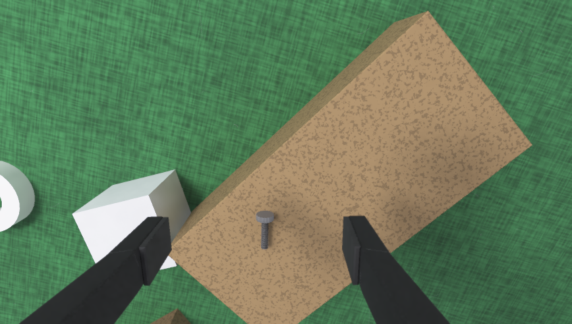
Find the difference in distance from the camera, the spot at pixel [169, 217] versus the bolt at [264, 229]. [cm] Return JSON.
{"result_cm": 4.3}
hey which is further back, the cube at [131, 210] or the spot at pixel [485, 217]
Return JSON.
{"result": "spot at pixel [485, 217]"}
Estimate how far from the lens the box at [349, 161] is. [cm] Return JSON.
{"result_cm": 23.1}
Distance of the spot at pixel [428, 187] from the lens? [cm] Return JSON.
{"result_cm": 23.5}
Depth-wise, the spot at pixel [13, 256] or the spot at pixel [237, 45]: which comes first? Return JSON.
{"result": "spot at pixel [237, 45]"}
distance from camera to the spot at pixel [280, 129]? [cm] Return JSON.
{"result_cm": 29.1}
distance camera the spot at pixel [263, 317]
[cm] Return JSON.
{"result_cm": 26.8}
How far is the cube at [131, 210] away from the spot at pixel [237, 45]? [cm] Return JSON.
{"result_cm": 15.2}
